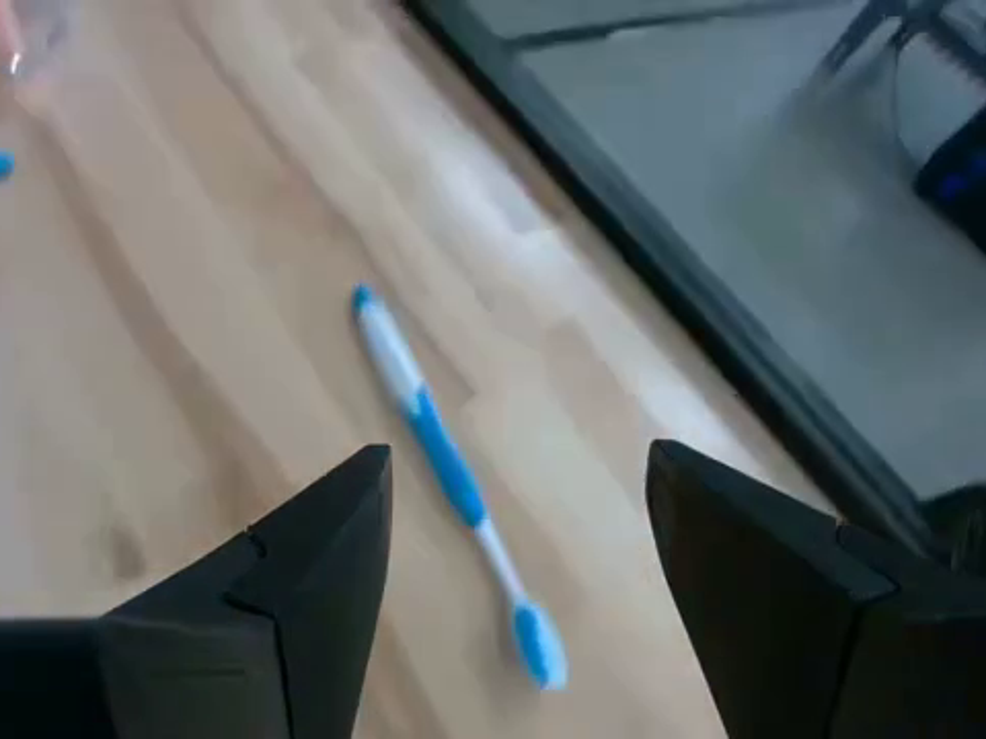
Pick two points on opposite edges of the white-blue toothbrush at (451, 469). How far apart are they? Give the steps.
Physical size ≈ 18.4 cm
Opposite edges: (359, 285), (561, 689)
Apparent size = √((561 − 359)² + (689 − 285)²) = 452 px
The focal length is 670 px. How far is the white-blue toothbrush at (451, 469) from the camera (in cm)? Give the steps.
Depth = focal length × physical size ÷ apparent size = 670 × 18.4 ÷ 452 = 27.3 cm
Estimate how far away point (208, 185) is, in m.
0.317
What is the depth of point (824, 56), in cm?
261.3
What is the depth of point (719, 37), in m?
2.447
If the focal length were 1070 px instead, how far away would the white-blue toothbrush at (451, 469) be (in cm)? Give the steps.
Depth = focal length × physical size ÷ apparent size = 1070 × 18.4 ÷ 452 = 43.6 cm
